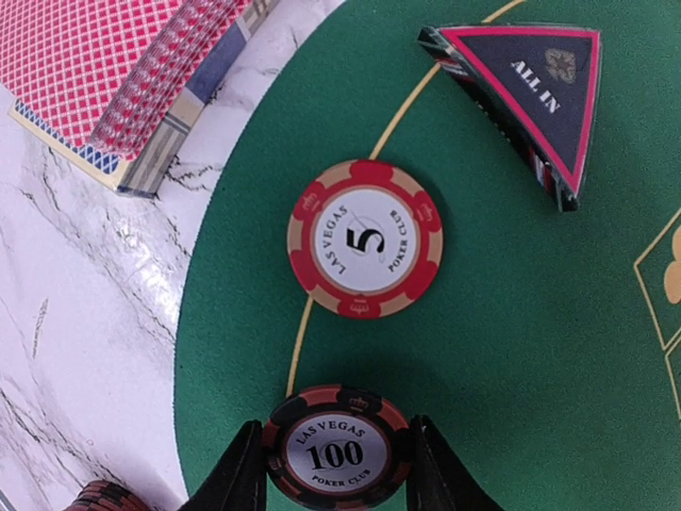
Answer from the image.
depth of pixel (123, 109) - 7.3 cm
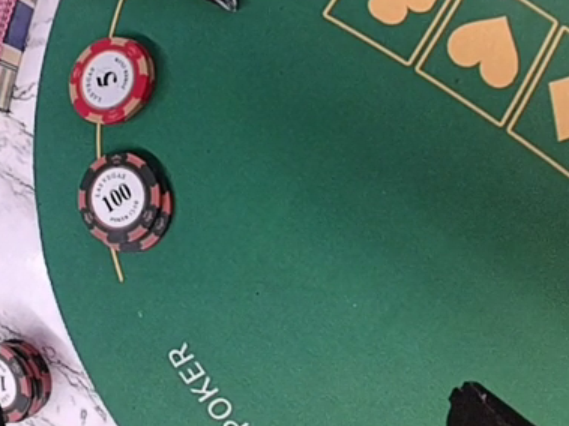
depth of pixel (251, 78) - 21.3 cm
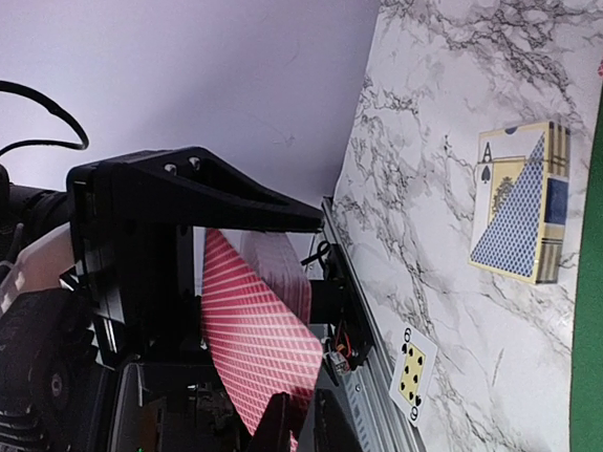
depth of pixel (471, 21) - 25.1 cm
